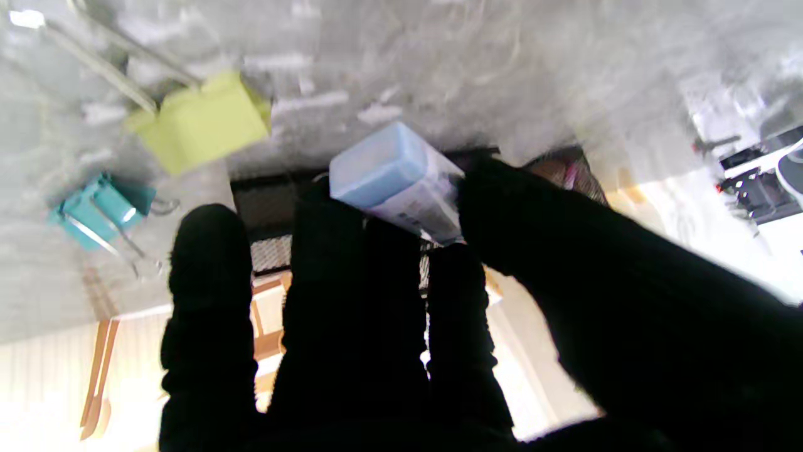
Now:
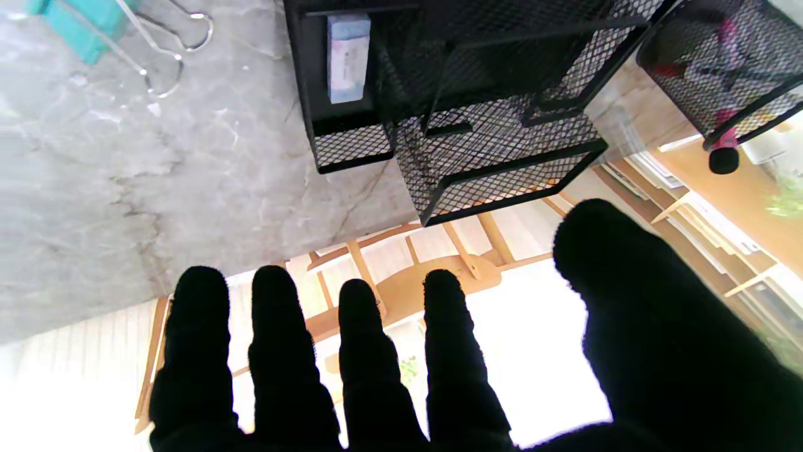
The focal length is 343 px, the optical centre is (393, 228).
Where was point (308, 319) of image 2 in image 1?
hidden
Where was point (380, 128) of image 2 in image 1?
hidden
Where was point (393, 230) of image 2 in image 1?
hidden
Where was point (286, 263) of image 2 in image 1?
hidden
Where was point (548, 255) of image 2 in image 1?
hidden
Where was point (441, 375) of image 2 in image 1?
on the gripper
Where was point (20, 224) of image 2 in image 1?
out of view
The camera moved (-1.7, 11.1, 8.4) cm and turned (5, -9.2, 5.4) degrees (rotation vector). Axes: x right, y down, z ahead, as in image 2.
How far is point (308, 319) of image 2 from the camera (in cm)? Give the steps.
In image 1: hidden, so can't triangulate
Estimated depth ~ 39.0 cm
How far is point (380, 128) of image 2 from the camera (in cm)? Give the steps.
In image 1: hidden, so can't triangulate
Estimated depth ~ 23.8 cm
